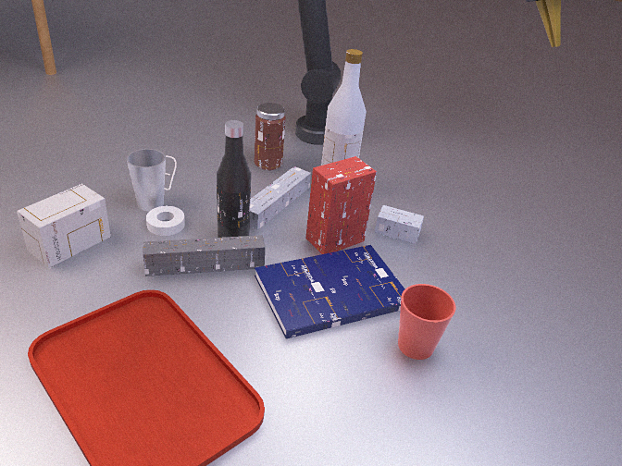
Input: What's farther from the viewpoint: the point at [566, 188] or the cup at [418, 330]?
[a] the cup at [418, 330]
[b] the point at [566, 188]
Output: b
Input: I want the one farther from the camera, the jar at [269, 136] or the point at [407, 324].
[a] the jar at [269, 136]
[b] the point at [407, 324]
Output: a
Input: Depth reading at the tray at [144, 386]?
[a] 31.0 inches
[b] 147.9 inches
[c] 52.2 inches
[d] 87.9 inches
Output: a
Input: Estimate how far from the lens the box at [64, 225] is.
[a] 4.6 inches
[b] 9.3 inches
[c] 18.6 inches
[d] 37.4 inches
Output: d
Input: What's the camera depth reading for the point at [478, 231]?
[a] 97.3 inches
[b] 45.6 inches
Output: b
Input: Estimate the true distance between the box at [64, 225] and the cup at [418, 330].
[a] 46.2 inches
[b] 33.0 inches
[c] 23.5 inches
Output: c
